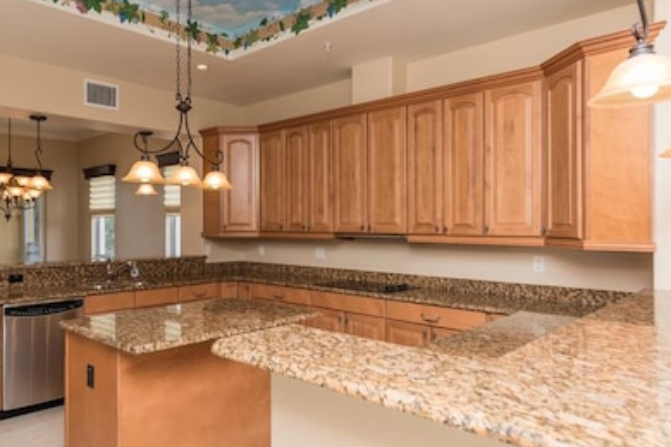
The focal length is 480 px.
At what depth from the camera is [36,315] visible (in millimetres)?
3249

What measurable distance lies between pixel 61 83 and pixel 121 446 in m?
3.20

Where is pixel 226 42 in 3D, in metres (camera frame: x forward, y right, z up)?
(3.97, -0.94, 1.54)

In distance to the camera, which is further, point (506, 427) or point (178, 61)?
point (178, 61)

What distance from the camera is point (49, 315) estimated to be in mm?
3314

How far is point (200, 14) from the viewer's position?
359 centimetres

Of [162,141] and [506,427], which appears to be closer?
[506,427]

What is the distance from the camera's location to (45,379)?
3290mm

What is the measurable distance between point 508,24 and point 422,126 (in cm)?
87

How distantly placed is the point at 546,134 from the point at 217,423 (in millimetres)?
2666

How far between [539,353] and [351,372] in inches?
22.5

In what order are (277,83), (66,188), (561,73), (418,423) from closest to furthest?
(418,423)
(561,73)
(277,83)
(66,188)

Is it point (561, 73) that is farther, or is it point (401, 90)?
point (401, 90)

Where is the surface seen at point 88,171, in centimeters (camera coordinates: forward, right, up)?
(730, -405, 86)

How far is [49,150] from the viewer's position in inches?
287

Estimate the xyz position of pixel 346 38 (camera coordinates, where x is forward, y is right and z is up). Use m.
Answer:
(3.66, 0.06, 1.38)

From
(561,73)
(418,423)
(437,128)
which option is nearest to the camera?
(418,423)

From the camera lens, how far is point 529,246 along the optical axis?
3623 millimetres

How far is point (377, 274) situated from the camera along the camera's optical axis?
4.42 m

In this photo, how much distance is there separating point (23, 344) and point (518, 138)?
375 cm

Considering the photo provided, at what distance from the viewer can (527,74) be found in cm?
339

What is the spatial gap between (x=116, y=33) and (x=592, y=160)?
10.3ft

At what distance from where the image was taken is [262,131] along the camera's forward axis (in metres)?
4.86
